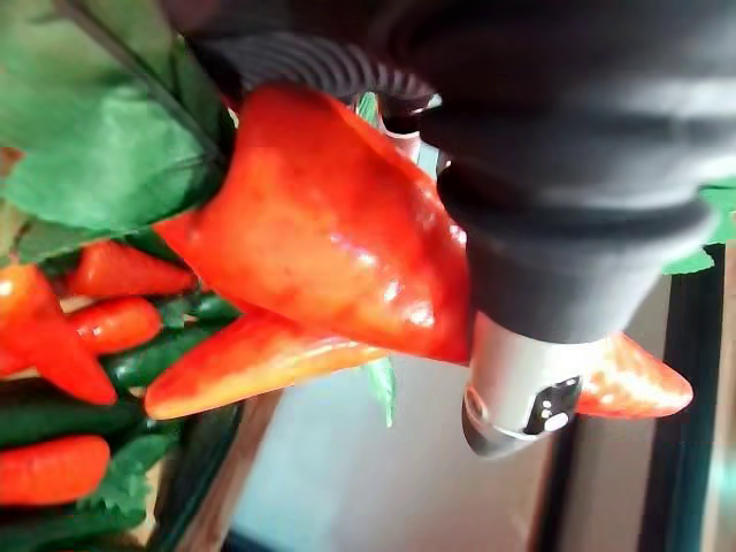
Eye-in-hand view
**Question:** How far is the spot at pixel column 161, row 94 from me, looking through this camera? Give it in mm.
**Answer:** 66mm

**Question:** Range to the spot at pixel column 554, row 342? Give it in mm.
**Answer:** 75mm

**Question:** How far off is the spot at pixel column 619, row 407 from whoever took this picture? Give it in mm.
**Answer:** 127mm

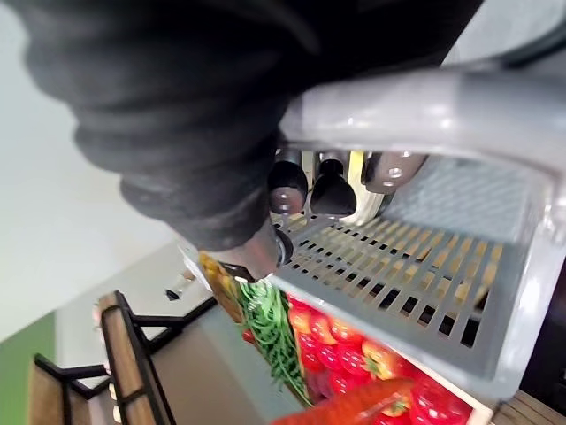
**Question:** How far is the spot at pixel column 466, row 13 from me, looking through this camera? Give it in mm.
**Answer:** 71mm

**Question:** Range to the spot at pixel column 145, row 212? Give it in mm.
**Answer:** 70mm

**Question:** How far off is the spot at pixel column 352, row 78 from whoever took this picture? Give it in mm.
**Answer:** 62mm

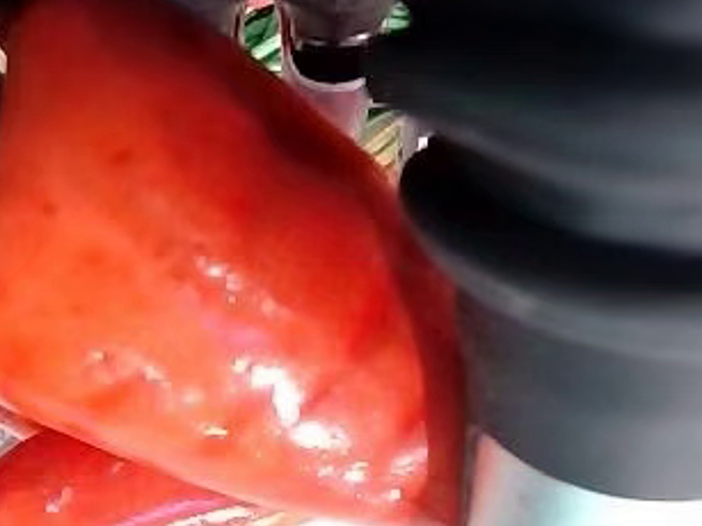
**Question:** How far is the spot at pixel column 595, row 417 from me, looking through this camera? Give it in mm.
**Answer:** 74mm

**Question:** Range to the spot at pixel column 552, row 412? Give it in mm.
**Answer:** 76mm

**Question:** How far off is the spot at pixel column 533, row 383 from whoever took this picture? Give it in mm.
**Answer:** 75mm

